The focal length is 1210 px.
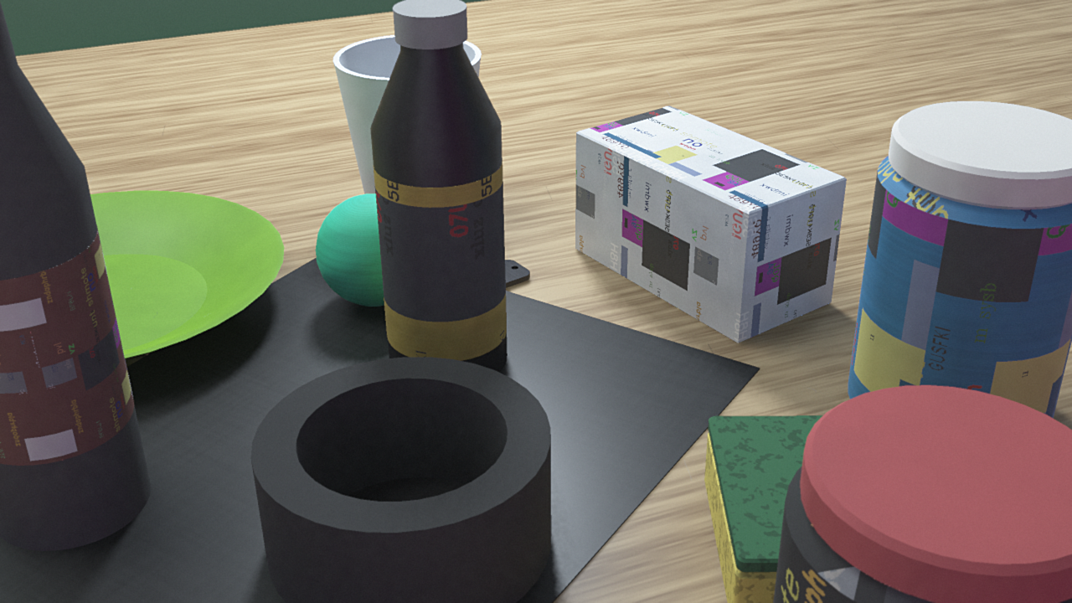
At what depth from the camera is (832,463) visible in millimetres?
324

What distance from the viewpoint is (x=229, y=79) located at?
93.3 centimetres

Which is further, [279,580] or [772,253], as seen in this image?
[772,253]

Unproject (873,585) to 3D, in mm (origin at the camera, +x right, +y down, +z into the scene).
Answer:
(86, 72, 305)

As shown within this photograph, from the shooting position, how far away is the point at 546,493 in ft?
1.41

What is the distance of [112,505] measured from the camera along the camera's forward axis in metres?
0.46

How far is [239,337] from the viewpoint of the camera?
0.59 meters

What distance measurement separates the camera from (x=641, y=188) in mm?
607

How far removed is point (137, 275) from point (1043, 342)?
44.4 centimetres

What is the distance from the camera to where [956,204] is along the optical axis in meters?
0.45

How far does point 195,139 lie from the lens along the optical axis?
824 millimetres

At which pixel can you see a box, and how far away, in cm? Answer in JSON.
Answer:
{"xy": [708, 219], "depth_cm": 57.2}

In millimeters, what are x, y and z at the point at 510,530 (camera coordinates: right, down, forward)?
(-9, 78, 410)

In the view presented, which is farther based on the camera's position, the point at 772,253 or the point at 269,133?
the point at 269,133

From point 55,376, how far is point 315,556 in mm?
113

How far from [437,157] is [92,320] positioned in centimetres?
14.9

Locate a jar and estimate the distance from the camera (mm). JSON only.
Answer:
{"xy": [970, 255], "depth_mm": 450}

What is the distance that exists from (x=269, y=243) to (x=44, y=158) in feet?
0.77

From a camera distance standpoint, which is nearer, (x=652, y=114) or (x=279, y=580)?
(x=279, y=580)
